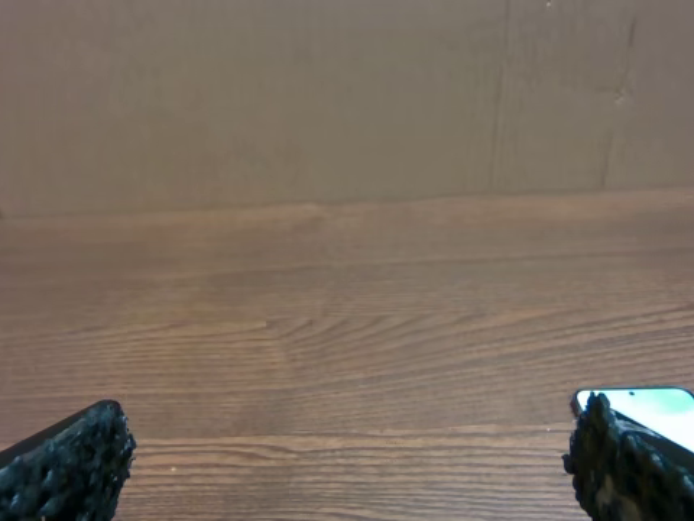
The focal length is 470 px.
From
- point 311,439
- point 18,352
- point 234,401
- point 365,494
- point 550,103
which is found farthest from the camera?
point 550,103

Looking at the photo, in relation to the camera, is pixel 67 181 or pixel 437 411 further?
pixel 67 181

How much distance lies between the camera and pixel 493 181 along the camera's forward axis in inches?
24.04

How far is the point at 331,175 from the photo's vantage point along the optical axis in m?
0.62

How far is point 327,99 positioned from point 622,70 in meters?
0.35

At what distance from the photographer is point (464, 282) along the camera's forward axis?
17.36 inches

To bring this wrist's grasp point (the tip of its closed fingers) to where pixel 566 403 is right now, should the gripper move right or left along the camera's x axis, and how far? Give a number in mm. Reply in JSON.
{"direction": "right", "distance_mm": 144}

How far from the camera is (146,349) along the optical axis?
39.3 cm

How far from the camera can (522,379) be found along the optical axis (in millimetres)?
327

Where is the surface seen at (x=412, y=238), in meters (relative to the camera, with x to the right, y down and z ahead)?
(0.074, -0.025, 0.525)

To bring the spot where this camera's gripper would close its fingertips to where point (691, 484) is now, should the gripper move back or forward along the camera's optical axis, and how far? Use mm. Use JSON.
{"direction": "back", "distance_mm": 30}

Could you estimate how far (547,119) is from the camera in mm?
571

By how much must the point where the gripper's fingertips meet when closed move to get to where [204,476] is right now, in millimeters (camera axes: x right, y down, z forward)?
(-86, 95, 185)

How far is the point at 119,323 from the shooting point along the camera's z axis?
0.43 meters

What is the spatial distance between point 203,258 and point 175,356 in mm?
164

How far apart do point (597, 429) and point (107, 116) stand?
65.4 cm

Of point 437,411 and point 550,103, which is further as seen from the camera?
point 550,103

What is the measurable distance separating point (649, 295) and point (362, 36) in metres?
0.40

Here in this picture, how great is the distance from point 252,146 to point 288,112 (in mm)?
66

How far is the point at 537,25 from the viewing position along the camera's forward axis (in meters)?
0.52

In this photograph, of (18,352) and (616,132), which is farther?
(616,132)

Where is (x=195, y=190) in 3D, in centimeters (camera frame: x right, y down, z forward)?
(-20.3, -9.4, 63.8)

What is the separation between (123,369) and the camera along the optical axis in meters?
0.37

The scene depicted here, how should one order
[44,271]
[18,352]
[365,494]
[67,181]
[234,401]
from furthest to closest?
[67,181]
[44,271]
[18,352]
[234,401]
[365,494]

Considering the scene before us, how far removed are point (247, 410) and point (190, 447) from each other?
43 mm

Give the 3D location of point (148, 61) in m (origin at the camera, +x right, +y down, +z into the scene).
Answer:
(-0.237, -0.237, 0.565)

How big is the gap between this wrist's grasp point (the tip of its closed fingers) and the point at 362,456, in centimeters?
20.6
